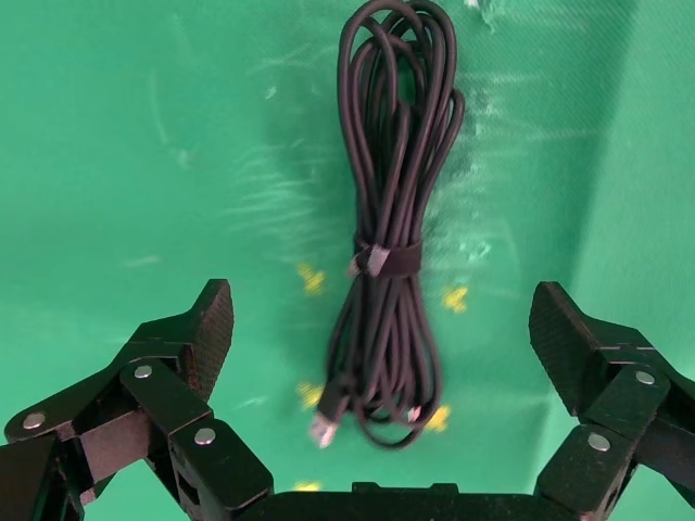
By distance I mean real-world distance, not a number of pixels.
I want to know how far the spot at x=1, y=72 is from the spot at x=482, y=142.
185 mm or so.
Depth reading at the spot at x=338, y=325?
Somewhere near 189 mm.
How far is the spot at x=338, y=325 to the spot at x=365, y=274?
Approximately 27 mm.
please estimate depth for the spot at x=482, y=142
Looks like 173 mm.
